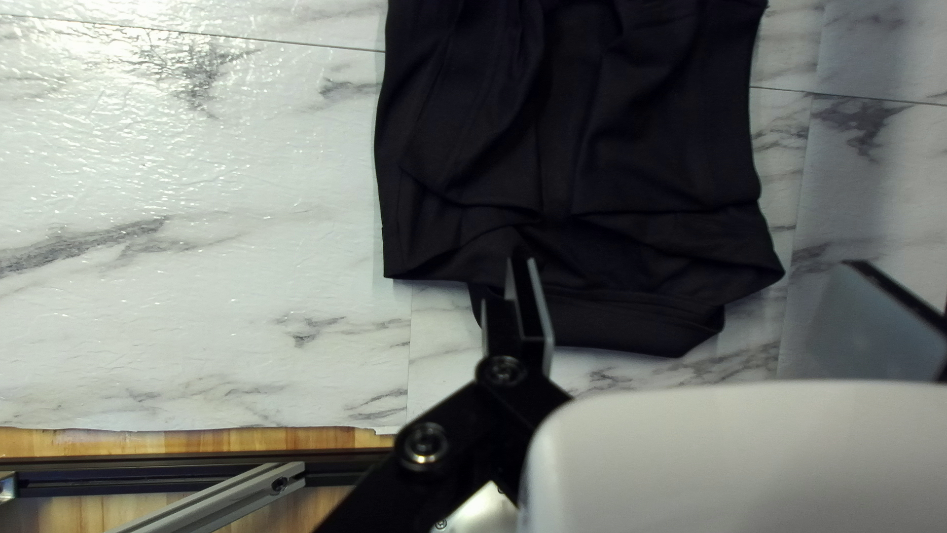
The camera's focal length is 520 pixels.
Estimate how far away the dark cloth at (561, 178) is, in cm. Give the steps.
Actual span ≈ 27.7 cm
Endpoints: (377, 178), (758, 178)
Span in the image = 758 - 377 = 381 px
Distance from the camera = focal length × actual span / span in the image = 520 × 27.7 / 381 = 37.8 cm
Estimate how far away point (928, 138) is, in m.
0.426
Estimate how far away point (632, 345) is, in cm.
37.8
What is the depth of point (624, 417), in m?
0.076
